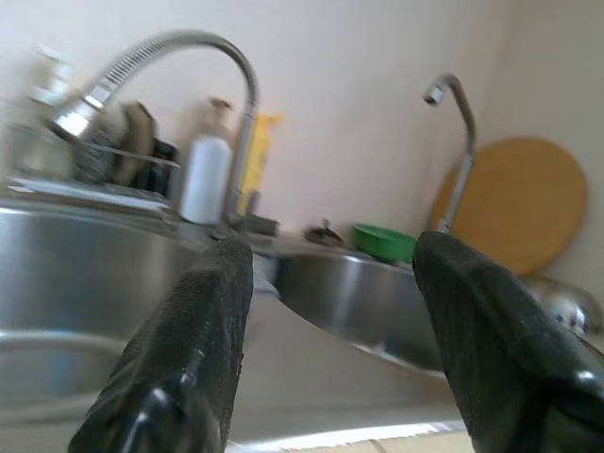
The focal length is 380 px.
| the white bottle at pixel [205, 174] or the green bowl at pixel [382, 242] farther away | The green bowl. |
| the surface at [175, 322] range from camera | 0.061 m. |
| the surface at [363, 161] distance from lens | 0.781 m. |
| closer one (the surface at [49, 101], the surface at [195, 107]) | The surface at [49, 101]. |
